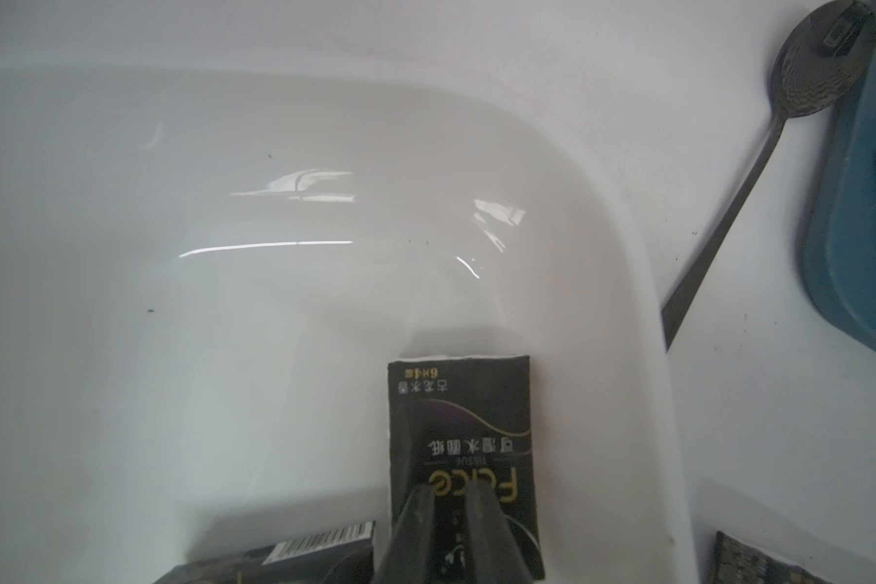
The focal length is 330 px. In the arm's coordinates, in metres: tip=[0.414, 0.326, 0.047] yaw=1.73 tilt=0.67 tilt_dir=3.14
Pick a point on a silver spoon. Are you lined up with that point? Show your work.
Silver spoon: pixel (799, 88)
Going straight down, the gripper lands at: (434, 488)
Gap right in the image ≈ 0.190 m
Gap up in the image ≈ 0.164 m
Image right, in the arm's axes = (cos(yaw), sin(yaw)) = (cos(1.73), sin(1.73)) = (-0.159, 0.987)
Image up, in the arm's axes = (-sin(yaw), cos(yaw)) = (-0.987, -0.159)
Move = gap right · image right + gap up · image up = 0.190 · (-0.159, 0.987) + 0.164 · (-0.987, -0.159) = (-0.192, 0.161) m
New position = tip + move = (0.414, 0.326) + (-0.192, 0.161) = (0.222, 0.487) m
Length of the move = √((-0.192)² + 0.161²) = 0.251 m
Lined up (within 0.02 m)? 0.251 ≥ 0.02, so no
